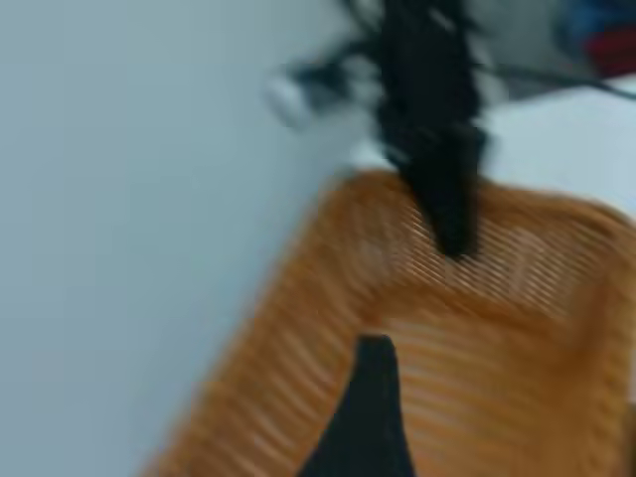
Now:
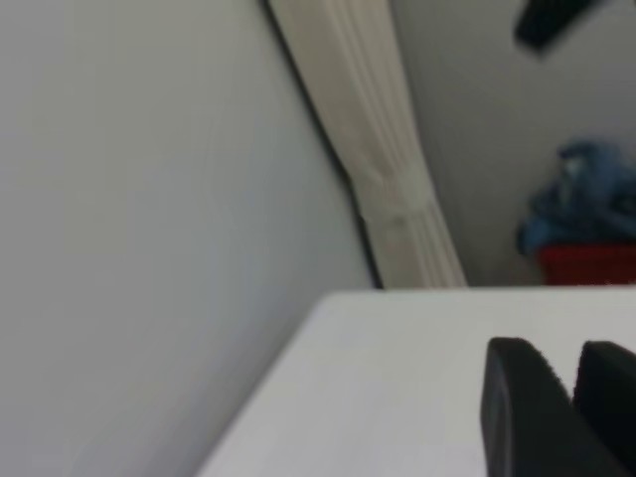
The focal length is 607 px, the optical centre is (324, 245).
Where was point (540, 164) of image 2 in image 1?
out of view
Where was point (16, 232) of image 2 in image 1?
out of view
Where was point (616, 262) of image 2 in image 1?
out of view
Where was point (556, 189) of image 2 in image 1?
out of view
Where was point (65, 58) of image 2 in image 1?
out of view
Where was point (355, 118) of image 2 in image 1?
out of view
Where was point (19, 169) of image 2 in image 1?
out of view
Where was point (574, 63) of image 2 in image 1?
out of view
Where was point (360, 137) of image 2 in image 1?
out of view
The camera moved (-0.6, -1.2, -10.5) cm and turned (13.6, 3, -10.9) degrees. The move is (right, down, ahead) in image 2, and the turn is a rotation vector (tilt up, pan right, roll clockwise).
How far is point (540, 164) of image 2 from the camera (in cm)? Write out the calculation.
In image 1: out of view, so can't triangulate
Depth by eye: about 146.9 cm
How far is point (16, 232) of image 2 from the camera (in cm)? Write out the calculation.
In image 1: out of view, so can't triangulate
Depth by eye: about 72.6 cm
